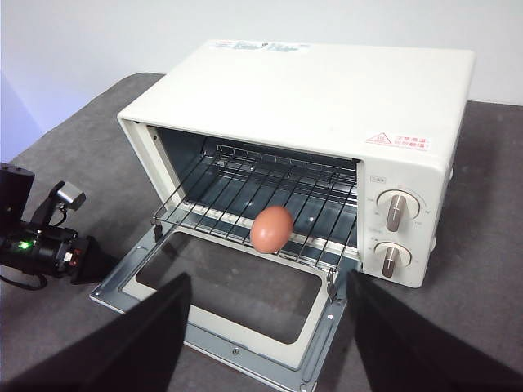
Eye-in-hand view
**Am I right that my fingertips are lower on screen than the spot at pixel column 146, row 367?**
No

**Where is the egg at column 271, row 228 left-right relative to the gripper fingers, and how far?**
Right by 0.4 cm

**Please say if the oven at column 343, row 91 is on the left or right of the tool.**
Right

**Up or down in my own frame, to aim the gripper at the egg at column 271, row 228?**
Down

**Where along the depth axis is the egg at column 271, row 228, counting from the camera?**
40.8 cm

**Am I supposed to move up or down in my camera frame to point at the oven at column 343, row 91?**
Up

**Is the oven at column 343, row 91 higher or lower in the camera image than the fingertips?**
Higher

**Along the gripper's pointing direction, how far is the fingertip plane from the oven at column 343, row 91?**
29.7 cm

